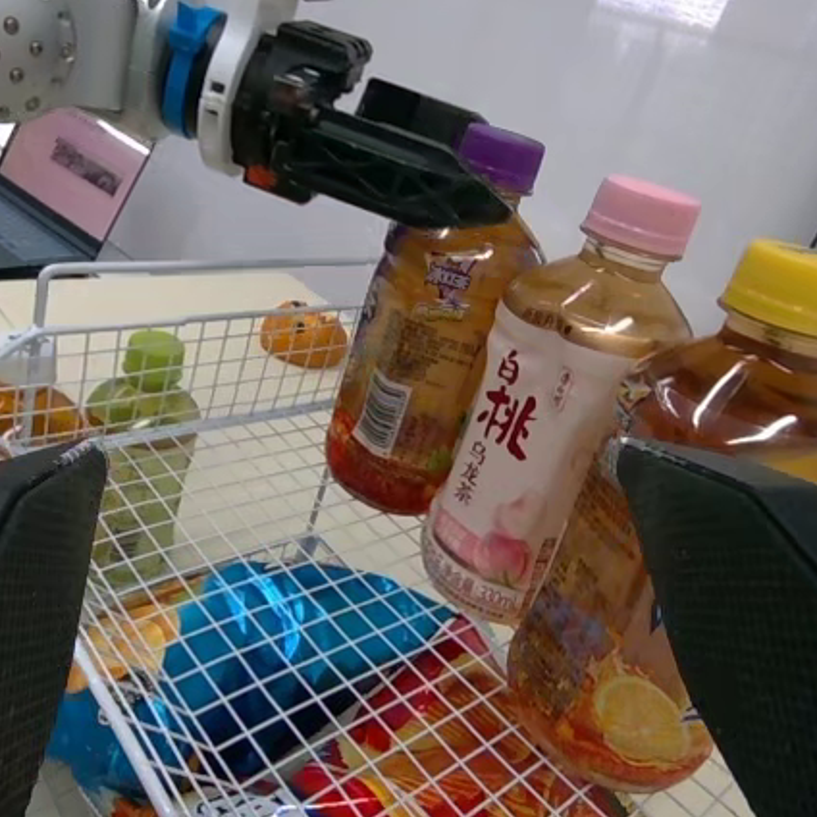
direction to move the green bottle to reach the purple cap @ (503,157), left or right: right
Taking the purple cap @ (503,157) as reference, the pink cap @ (648,216) appears on the right side in the photo.
Which way the laptop moves to reach the pink cap @ (648,216), left or right in the image: right.
Along the camera's depth axis, the laptop relative to the green bottle is farther.
Sliding the purple cap @ (503,157) over to the green bottle would move it in the image in this vertical direction: down.
In distance from the camera, the pink cap @ (648,216) compared with the green bottle is closer.
